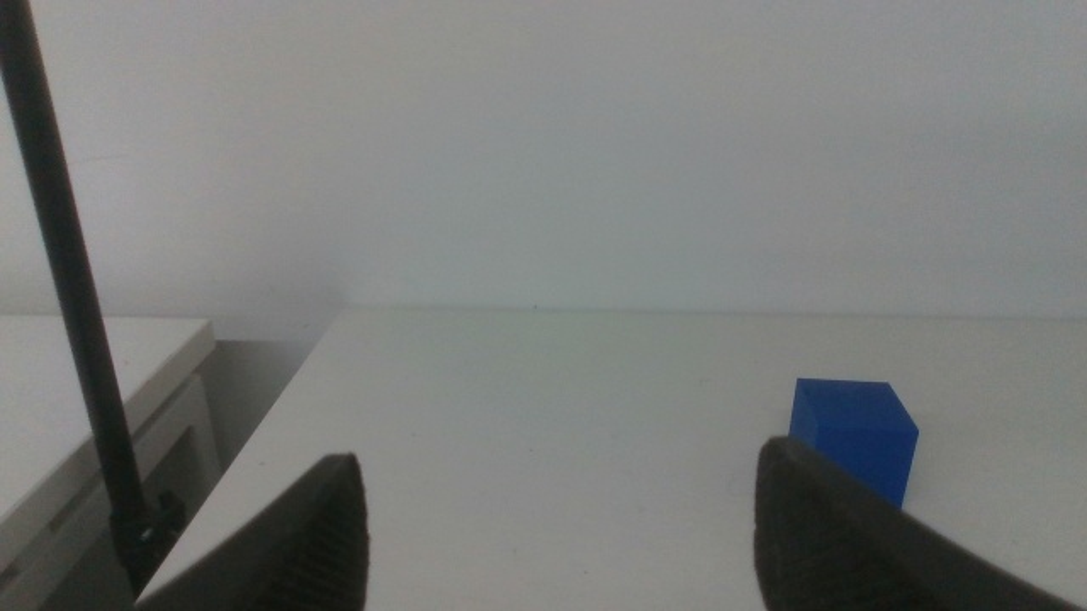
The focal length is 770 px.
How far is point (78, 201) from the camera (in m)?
0.66
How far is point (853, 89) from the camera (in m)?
0.58
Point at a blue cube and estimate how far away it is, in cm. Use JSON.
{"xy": [851, 418], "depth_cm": 39.5}
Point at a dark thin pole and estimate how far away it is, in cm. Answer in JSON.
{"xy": [21, 53], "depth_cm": 38.9}
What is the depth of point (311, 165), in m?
0.63
